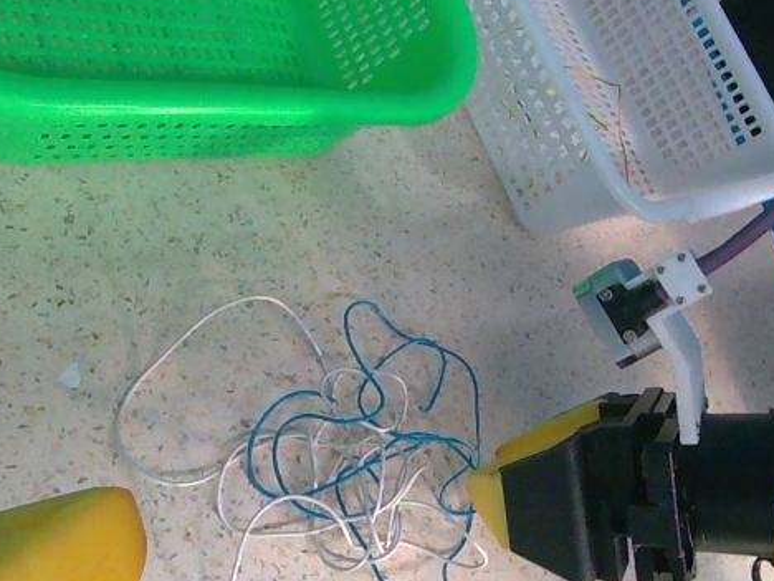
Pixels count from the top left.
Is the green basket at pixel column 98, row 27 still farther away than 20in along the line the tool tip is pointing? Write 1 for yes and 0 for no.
0

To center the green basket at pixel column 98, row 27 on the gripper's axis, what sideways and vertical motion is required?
Left by 0.181m; up by 0.045m

